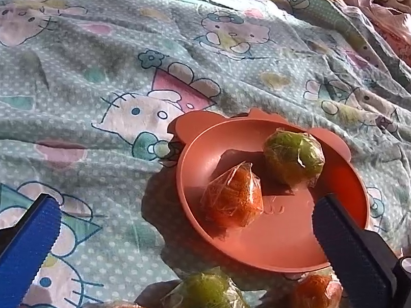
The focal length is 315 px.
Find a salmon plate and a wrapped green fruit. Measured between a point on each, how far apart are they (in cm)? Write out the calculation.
Salmon plate: at (287, 232), depth: about 21.4 cm
Wrapped green fruit: at (292, 158), depth: about 22.4 cm
Difference across the image: about 5.5 cm
Depth difference = 22.4 - 21.4 = 1.0 cm
Total distance = sqrt(difference across the image^2 + depth difference^2) = sqrt(5.5^2 + 1.0^2) = 5.6 cm
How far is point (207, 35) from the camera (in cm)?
35.6
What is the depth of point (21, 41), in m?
0.27
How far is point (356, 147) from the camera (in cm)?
26.5
